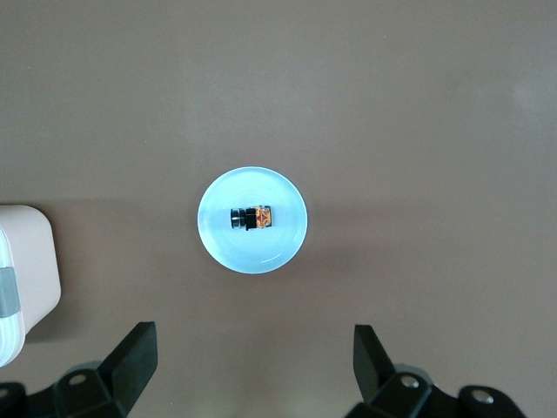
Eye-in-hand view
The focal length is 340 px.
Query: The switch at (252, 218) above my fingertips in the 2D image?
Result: yes
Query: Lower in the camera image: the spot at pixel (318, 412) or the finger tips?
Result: the spot at pixel (318, 412)
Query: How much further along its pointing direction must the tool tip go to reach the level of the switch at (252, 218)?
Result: around 39 centimeters
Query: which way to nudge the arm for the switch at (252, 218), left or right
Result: left
